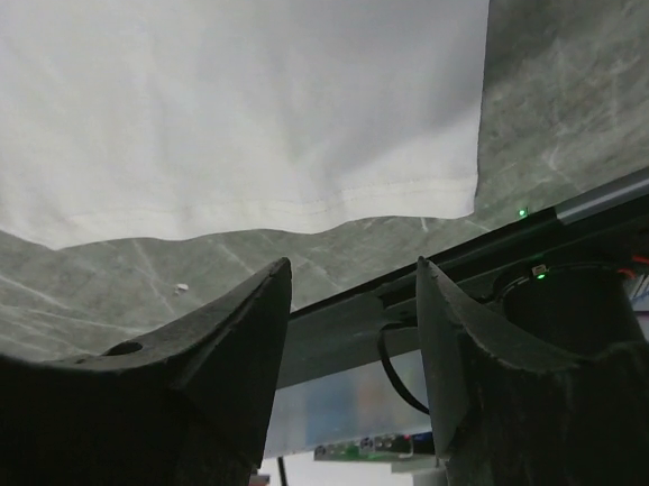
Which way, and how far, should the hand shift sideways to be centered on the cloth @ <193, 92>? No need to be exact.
Left by 5 centimeters.
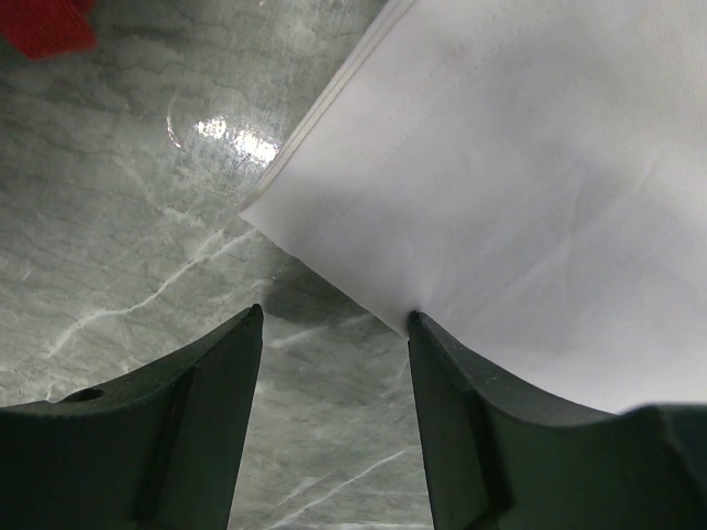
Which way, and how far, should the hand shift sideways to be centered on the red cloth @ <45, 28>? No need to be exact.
Left by 5 centimeters.
